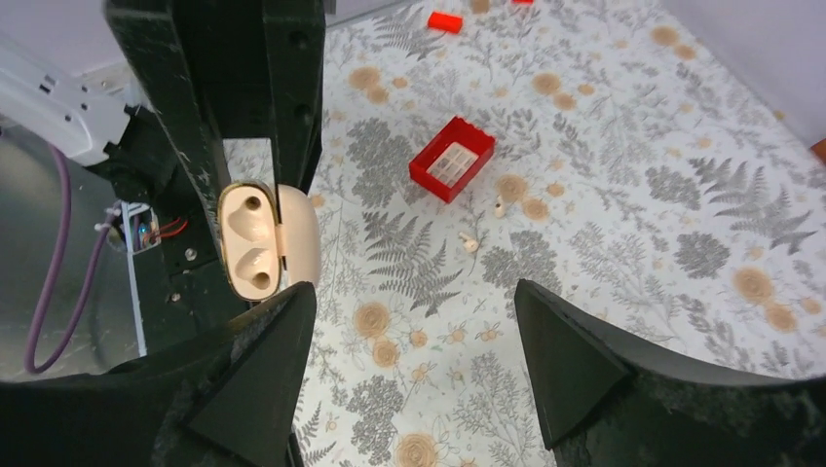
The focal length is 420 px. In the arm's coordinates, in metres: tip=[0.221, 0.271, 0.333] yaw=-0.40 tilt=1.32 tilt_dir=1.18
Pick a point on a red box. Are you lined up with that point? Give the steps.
Red box: pixel (460, 148)
Spot straight below the gripper: (438, 387)
Offset right in the image ≈ 0.038 m
Offset up in the image ≈ 0.301 m
Image right, in the arm's axes = (cos(yaw), sin(yaw)) = (cos(-0.40), sin(-0.40)) = (0.921, -0.389)
Image up, in the arm's axes = (-sin(yaw), cos(yaw)) = (0.389, 0.921)
Move = offset right × image right + offset up × image up = 0.038 × (0.921, -0.389) + 0.301 × (0.389, 0.921) = (0.152, 0.262) m
New position = tip + move = (0.221, 0.271) + (0.152, 0.262) = (0.373, 0.533) m
Length of the move = √(0.152² + 0.262²) = 0.303 m
Lined up (within 0.02 m)? 0.303 ≥ 0.02, so no
